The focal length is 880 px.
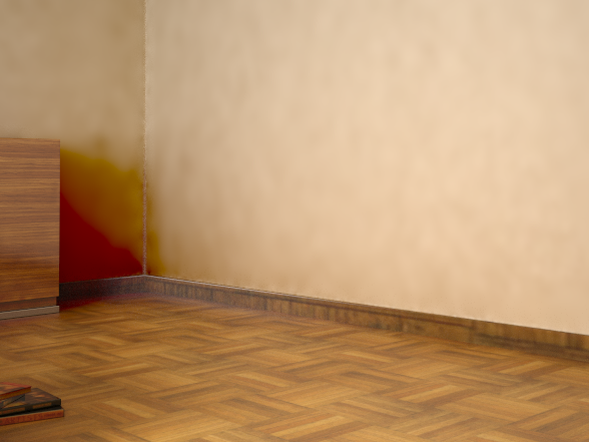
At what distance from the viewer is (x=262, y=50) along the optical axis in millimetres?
4629

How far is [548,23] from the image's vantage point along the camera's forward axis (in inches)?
131

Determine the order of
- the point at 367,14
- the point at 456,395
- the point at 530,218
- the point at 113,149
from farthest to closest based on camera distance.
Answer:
the point at 113,149 > the point at 367,14 > the point at 530,218 > the point at 456,395

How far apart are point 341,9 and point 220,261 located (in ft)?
5.22

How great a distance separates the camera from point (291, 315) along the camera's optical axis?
14.8 ft

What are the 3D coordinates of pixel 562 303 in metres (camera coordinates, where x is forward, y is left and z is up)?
(3.37, -1.02, -0.31)

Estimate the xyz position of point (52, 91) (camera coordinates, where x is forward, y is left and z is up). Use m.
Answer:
(5.08, 1.39, 0.74)

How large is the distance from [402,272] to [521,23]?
48.0 inches

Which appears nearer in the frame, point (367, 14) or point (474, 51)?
point (474, 51)

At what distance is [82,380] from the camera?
3.16 metres

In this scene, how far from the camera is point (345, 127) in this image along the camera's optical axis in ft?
13.8

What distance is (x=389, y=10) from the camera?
395cm

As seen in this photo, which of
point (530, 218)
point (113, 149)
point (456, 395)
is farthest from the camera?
point (113, 149)

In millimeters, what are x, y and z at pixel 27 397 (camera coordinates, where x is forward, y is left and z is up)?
(2764, 798, -522)

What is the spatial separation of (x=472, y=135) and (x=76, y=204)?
2563 mm

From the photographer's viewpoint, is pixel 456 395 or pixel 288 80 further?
pixel 288 80

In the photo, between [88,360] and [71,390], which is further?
[88,360]

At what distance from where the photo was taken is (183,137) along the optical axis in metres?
5.20

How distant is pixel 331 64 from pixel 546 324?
1619mm

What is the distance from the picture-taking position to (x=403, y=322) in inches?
156

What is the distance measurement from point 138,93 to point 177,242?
96 centimetres

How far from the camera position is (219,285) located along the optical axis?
4.98 m

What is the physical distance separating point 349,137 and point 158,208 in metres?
1.67
